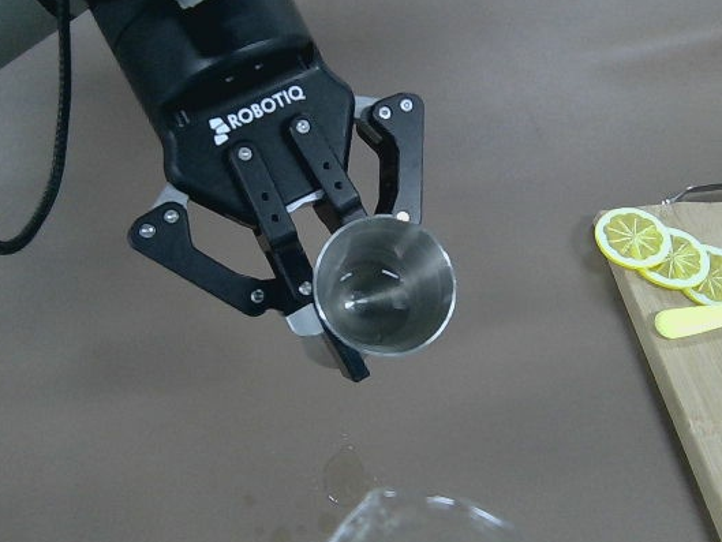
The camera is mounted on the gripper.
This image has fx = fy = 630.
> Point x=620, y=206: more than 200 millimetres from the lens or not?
Yes
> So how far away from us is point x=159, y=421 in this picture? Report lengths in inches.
17.4 inches
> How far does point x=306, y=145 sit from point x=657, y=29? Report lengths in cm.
56.9 centimetres
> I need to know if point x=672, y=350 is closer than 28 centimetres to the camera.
No
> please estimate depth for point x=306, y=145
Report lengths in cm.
26.0 centimetres
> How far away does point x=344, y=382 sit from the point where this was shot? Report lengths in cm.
46.1 centimetres
